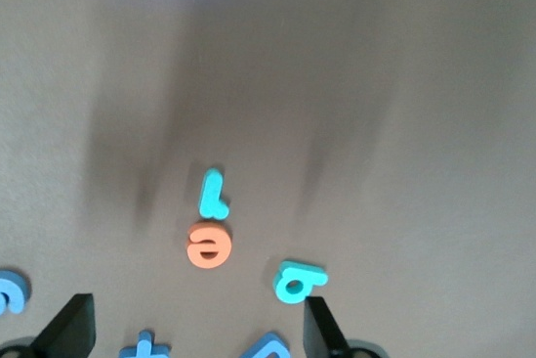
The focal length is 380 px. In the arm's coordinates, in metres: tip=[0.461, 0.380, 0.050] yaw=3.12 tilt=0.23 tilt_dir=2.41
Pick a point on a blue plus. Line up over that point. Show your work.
Blue plus: at (148, 355)
Going straight down, the gripper lands at: (191, 251)
Error right in the picture ≈ -0.028 m
Error up in the picture ≈ -0.067 m
Picture right, in the arm's axes = (cos(yaw), sin(yaw)) = (cos(3.12), sin(3.12)) = (-1.000, 0.022)
Picture up, in the arm's axes = (-sin(yaw), cos(yaw)) = (-0.022, -1.000)
Move = error right × picture right + error up × picture up = -0.028 × (-1.000, 0.022) + (-0.067) × (-0.022, -1.000) = (0.029, 0.066) m
Target = tip + move = (0.461, 0.380) + (0.029, 0.066) = (0.490, 0.446) m
Distance to move = √(0.029² + 0.066²) = 0.072 m
Lined up already (within 0.02 m)? 0.072 ≥ 0.02, so no
